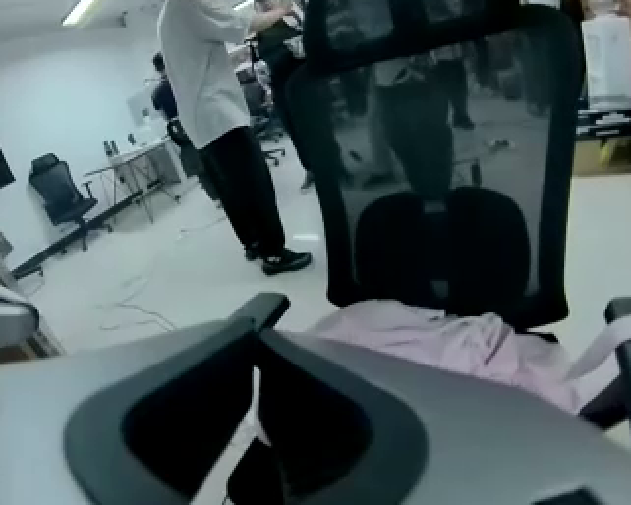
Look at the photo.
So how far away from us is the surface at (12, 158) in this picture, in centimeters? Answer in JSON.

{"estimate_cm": 220.8}

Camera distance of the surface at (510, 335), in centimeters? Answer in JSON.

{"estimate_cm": 49.9}

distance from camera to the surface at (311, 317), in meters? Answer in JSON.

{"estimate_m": 1.380}

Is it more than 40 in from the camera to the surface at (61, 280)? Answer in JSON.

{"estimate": true}

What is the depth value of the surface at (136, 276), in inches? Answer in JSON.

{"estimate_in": 80.8}

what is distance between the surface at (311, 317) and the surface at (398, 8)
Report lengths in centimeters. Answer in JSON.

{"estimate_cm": 121.9}

